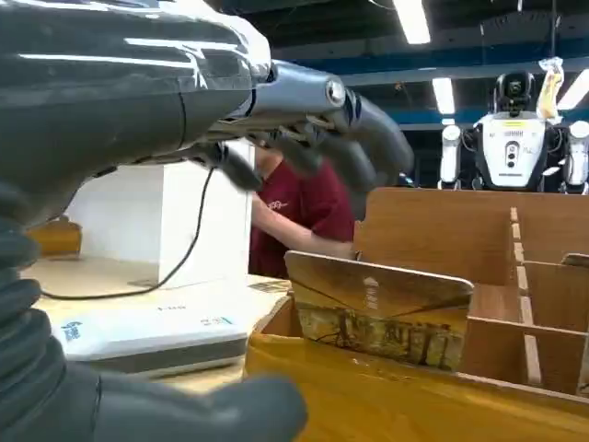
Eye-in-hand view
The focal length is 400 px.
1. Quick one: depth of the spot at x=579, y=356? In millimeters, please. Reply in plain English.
From the viewpoint of this photo, the spot at x=579, y=356 is 133mm away.
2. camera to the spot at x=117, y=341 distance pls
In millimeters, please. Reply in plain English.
The spot at x=117, y=341 is at a depth of 254mm.
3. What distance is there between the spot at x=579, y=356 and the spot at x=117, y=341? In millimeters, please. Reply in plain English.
The distance separating the spot at x=579, y=356 and the spot at x=117, y=341 is roughly 247mm.
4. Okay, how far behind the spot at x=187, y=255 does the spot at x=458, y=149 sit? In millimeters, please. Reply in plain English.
The additional distance from the camera to the spot at x=458, y=149, beyond the spot at x=187, y=255, is 1385mm.
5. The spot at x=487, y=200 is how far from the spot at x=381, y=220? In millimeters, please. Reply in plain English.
Measured in 3D, the distance from the spot at x=381, y=220 to the spot at x=487, y=200 is 70mm.
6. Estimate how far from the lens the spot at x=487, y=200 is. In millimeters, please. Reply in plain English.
Relative to the camera, the spot at x=487, y=200 sits at a depth of 250mm.
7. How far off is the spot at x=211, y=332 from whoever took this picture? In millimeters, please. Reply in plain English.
The distance between the lens and the spot at x=211, y=332 is 285mm.
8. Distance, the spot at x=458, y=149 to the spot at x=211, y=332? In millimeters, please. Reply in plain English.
The straight-line distance between the spot at x=458, y=149 and the spot at x=211, y=332 is 1951mm.
